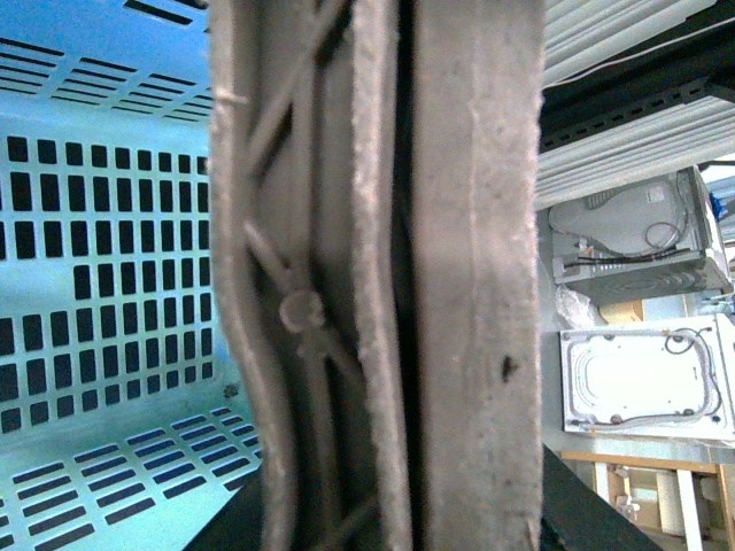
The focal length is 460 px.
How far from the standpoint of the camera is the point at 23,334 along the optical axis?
258mm

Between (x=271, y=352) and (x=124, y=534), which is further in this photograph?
(x=124, y=534)

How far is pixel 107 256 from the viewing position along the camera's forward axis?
0.284 meters

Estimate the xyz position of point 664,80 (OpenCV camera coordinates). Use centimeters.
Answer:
(39.6, -26.5, 60.4)

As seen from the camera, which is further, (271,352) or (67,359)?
(67,359)

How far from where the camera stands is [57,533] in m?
0.222

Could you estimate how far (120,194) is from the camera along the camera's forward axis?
28.4 cm

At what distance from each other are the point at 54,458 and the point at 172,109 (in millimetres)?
219

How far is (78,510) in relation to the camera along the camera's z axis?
0.237m

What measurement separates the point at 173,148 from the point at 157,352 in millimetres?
138

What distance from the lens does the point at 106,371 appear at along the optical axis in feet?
0.949

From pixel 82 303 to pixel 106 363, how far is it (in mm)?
41

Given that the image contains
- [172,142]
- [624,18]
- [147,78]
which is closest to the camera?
[147,78]

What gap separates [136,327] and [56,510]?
109 mm

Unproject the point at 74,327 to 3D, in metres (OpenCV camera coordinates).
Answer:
(-0.178, 0.029, 0.276)

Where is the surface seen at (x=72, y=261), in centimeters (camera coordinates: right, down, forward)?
(-17.5, -1.1, 27.1)

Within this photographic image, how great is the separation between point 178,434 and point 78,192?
0.547ft

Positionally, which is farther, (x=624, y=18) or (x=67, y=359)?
(x=624, y=18)

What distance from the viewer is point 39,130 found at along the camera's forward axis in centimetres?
24.7

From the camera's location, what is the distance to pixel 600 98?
65.4 centimetres

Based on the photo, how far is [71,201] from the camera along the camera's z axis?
0.266m

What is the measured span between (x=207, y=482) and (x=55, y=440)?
0.317ft

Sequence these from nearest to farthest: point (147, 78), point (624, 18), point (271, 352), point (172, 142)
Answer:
point (271, 352), point (147, 78), point (172, 142), point (624, 18)
